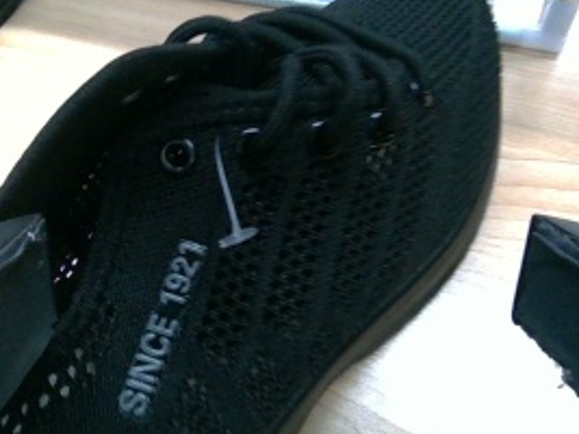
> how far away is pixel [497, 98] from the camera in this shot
Estimated at 17.7 cm.
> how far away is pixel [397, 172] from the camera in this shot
Estimated at 13.7 cm.
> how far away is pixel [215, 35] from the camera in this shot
Estimated at 11.4 cm.
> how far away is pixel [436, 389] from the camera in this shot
Estimated at 16.4 cm.
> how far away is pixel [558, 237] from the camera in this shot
Estimated at 8.4 cm.
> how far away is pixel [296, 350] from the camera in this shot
Estimated at 12.2 cm.
